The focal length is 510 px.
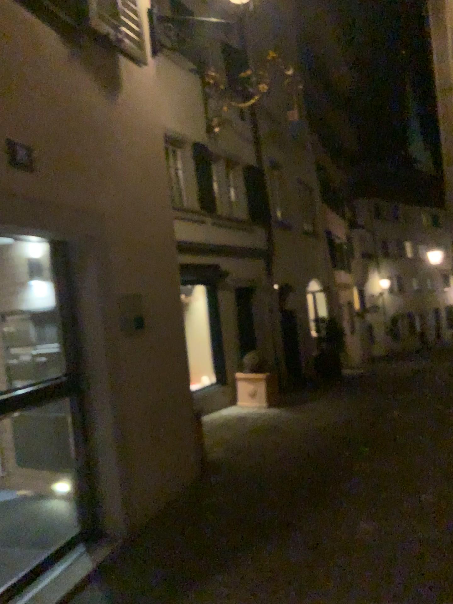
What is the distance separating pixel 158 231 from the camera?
14.6 ft

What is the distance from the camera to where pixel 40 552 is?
3.44m

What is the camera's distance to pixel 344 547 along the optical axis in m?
3.27

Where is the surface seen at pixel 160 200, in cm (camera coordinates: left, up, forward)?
(58, 85, 459)

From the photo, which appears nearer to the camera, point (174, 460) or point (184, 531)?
point (184, 531)

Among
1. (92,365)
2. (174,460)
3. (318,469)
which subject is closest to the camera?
(92,365)

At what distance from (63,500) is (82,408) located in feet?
4.66

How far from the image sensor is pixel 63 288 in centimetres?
370

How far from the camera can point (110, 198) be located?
3.71 meters

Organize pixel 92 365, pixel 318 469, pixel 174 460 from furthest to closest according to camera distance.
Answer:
pixel 318 469, pixel 174 460, pixel 92 365

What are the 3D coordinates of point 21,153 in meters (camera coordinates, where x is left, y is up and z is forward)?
(1.12, 0.78, 2.81)

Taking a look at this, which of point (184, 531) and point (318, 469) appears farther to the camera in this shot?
point (318, 469)

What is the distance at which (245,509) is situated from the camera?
13.0ft

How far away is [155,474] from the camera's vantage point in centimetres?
392

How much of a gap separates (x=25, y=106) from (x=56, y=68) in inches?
19.3

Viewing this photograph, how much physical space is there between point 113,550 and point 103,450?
0.64m

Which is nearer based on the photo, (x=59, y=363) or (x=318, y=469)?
(x=59, y=363)

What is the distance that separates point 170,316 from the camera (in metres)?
4.44

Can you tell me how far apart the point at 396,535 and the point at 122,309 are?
2429 millimetres

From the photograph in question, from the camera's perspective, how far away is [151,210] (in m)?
4.36

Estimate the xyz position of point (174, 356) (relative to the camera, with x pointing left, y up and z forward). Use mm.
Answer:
(439, -525, 4398)

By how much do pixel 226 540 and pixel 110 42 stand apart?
12.3 feet

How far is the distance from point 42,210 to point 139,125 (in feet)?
5.46
